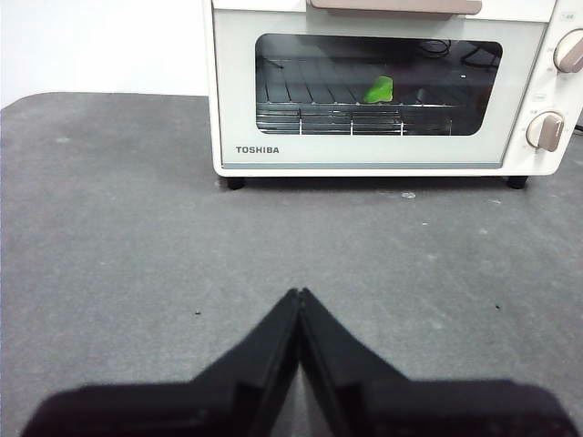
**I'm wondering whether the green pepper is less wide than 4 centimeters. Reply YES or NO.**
YES

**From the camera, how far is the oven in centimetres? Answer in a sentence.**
In camera coordinates, the oven has a depth of 36.4 centimeters.

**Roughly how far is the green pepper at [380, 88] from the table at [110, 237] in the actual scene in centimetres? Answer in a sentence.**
The 3D distance between the green pepper and the table comes to 27.7 centimeters.

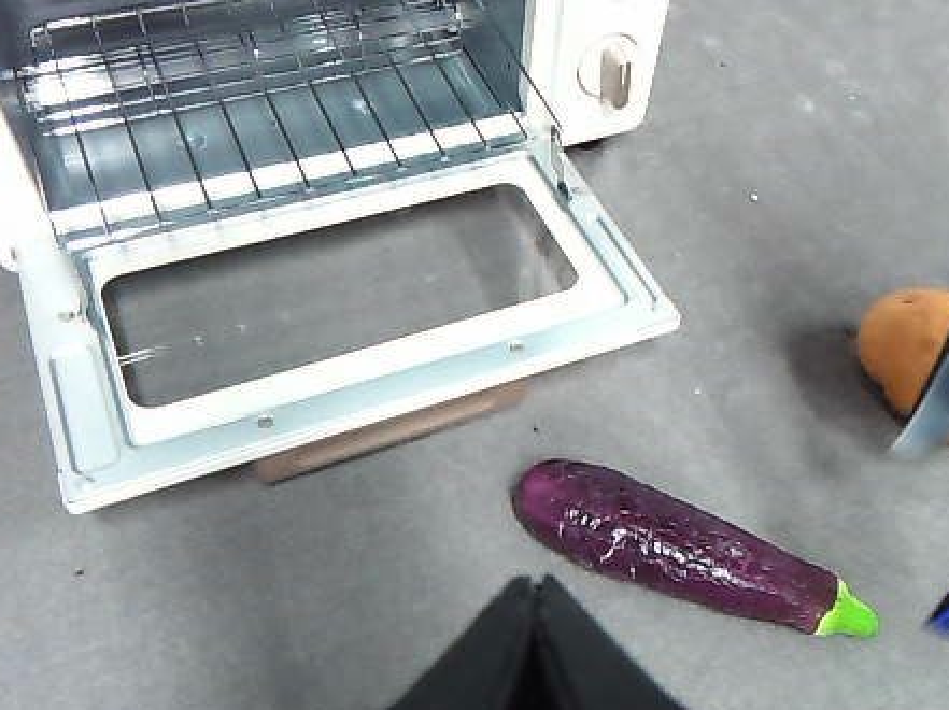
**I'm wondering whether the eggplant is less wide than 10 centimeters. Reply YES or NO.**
YES

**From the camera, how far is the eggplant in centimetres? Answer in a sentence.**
In camera coordinates, the eggplant has a depth of 43.5 centimeters.

